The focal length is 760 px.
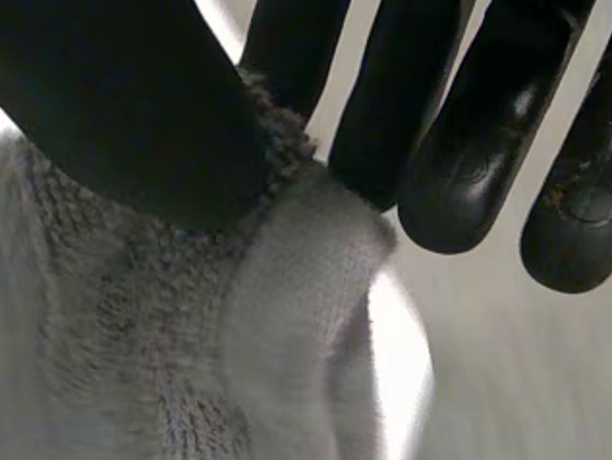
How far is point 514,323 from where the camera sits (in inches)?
25.83

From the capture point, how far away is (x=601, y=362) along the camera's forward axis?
2.105 ft

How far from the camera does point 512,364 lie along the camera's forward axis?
2.190 ft

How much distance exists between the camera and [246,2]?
0.639 metres

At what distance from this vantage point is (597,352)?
64.0 cm
